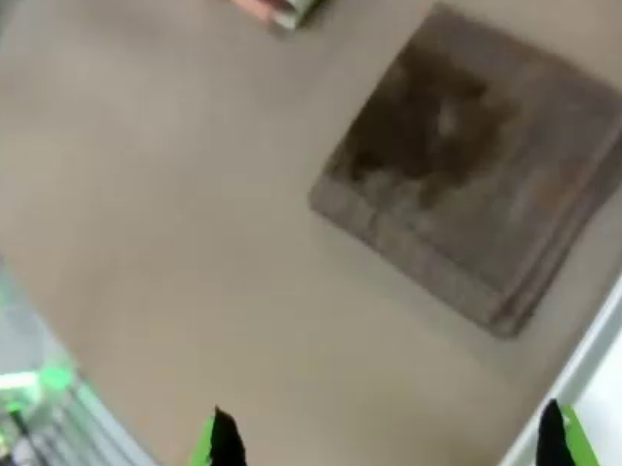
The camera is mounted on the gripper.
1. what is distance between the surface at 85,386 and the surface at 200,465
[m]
0.580 metres
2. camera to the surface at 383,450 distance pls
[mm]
318 millimetres
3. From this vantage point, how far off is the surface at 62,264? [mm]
473 millimetres
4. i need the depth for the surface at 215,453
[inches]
4.8 inches
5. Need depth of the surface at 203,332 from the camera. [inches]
15.4 inches
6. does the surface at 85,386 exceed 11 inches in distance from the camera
yes
